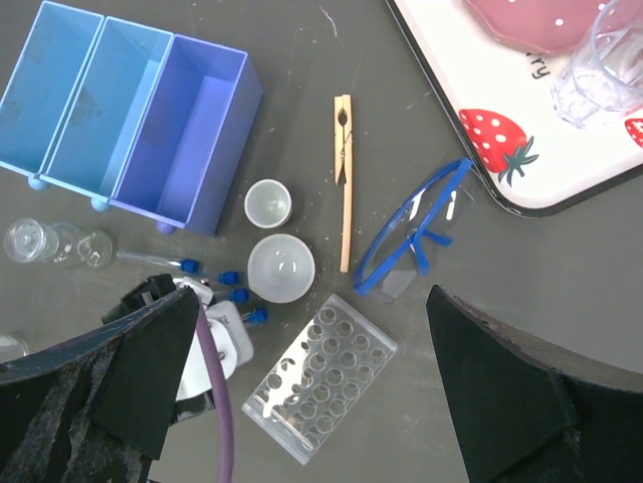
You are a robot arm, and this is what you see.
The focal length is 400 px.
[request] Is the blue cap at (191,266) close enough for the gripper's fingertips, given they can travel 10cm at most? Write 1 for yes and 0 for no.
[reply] 0
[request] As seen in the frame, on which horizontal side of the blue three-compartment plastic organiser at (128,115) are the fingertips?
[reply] Right
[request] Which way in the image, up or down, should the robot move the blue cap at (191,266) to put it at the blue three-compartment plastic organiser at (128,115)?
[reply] Up
